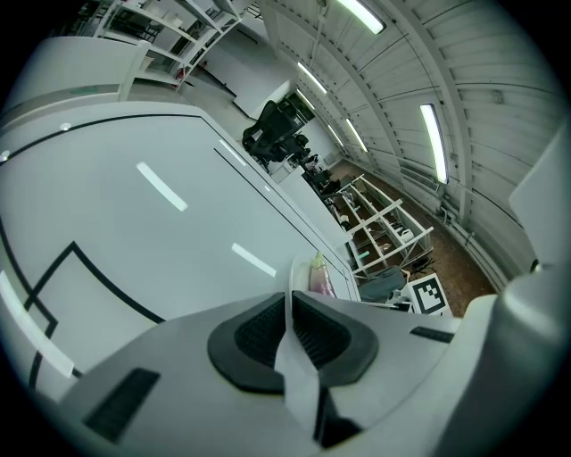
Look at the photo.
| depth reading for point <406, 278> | 165.9 centimeters |
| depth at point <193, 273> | 9.9 centimeters |
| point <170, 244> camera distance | 9.4 centimeters |
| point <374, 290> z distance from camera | 180.7 centimeters |
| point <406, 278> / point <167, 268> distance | 269.8 centimeters |
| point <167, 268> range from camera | 8.3 centimeters |
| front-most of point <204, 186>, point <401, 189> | Point <204, 186> |
